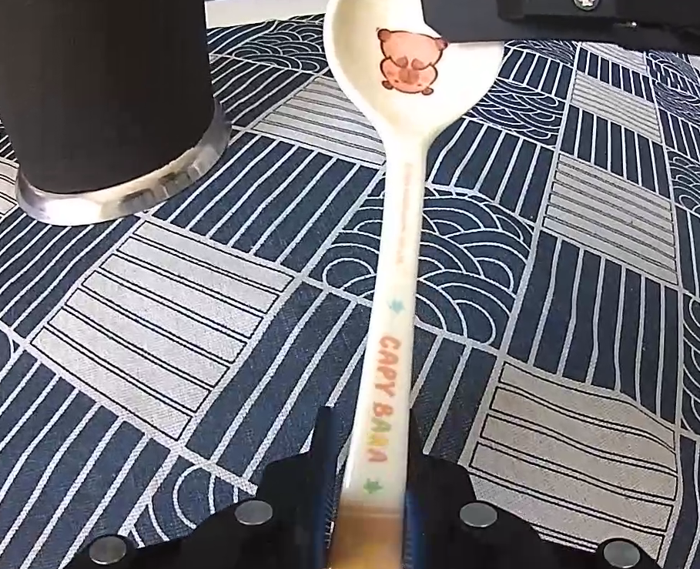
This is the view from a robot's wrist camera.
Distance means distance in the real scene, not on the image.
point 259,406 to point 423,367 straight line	5 cm
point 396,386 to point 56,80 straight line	16 cm
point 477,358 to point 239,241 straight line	10 cm
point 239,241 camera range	18 cm
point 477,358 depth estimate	15 cm
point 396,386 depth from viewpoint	10 cm
